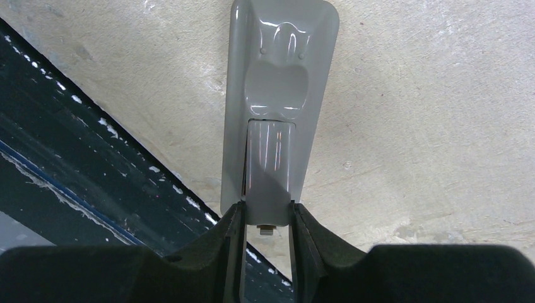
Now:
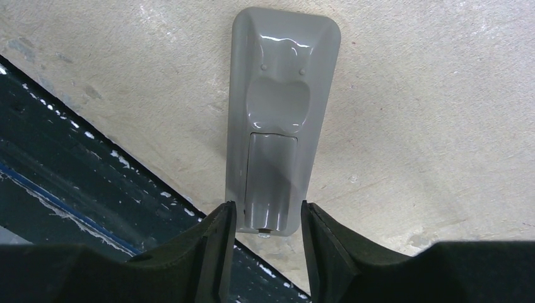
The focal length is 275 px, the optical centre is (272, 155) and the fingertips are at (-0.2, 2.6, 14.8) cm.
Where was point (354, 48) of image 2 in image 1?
[361, 30]
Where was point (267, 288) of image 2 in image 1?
[251, 274]
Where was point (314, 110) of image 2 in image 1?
[312, 96]
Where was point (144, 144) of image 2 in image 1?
[136, 113]
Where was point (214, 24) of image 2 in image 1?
out of view
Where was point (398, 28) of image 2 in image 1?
[407, 12]
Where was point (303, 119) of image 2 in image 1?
[301, 104]
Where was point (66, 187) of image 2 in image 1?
[46, 155]
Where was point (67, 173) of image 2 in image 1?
[48, 140]
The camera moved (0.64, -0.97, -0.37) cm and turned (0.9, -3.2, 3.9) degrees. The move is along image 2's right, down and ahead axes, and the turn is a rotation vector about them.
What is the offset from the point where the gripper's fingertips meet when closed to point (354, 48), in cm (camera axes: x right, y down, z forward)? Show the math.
In image 1: (361, 30)
Lens distortion: small, but the shift is too small to rely on once the turn is undone
Estimated depth ≈ 13.8 cm
Right of the camera = (x − centre x) × depth / focal length = (354 − 272) × 13.8 / 275 = 4.1 cm
Down from the camera = (y − centre y) × depth / focal length = (48 − 155) × 13.8 / 275 = -5.4 cm
Offset = (right, down, depth) − fingertips = (4.1, -5.4, 13.8) − (-0.2, 2.6, 14.8) = (4.3, -8.0, -1.0) cm
If I closed now, would that point be between the fingertips? no
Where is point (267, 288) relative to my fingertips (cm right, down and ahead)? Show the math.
In image 1: (251, 274)
Lens distortion: small
With the camera's turn undone = (251, 274) rotated by (-0.9, 3.2, -3.9) degrees = (275, 280)
Shift in x = 275 − 267 = 8 px, too small to triangulate
Estimated depth ≈ 23.2 cm
Right of the camera ≈ -0.4 cm
Down from the camera ≈ 11.4 cm
Offset = (right, down, depth) − fingertips = (-0.4, 11.4, 23.2) − (-0.2, 2.6, 14.8) = (-0.2, 8.8, 8.4) cm
If I closed now, would that point be between the fingertips? no
